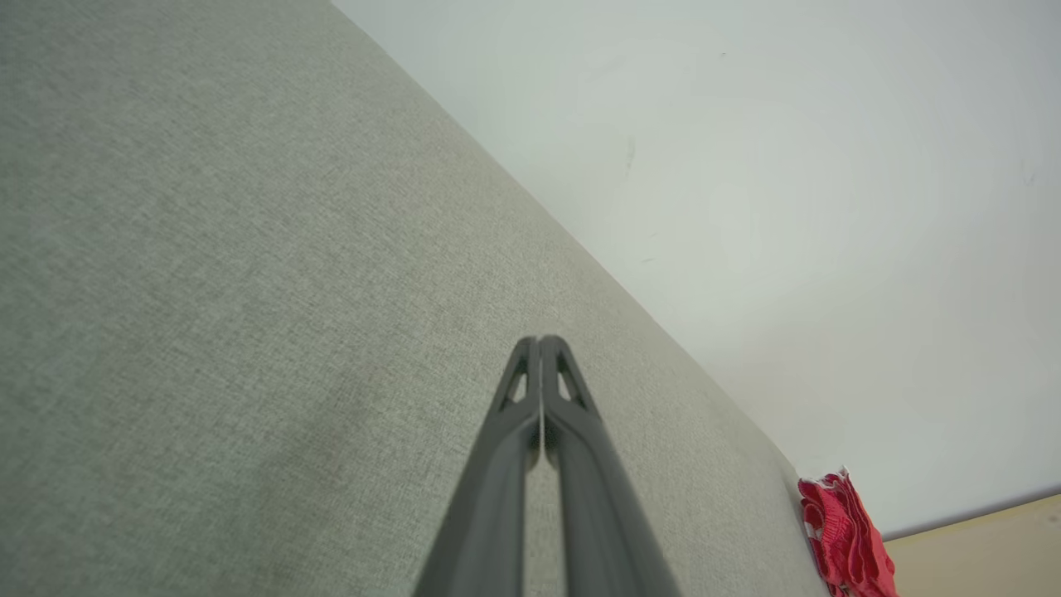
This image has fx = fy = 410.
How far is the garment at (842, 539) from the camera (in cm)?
43.4
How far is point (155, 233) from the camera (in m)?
0.133
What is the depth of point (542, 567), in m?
0.169
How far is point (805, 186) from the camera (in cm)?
57.7
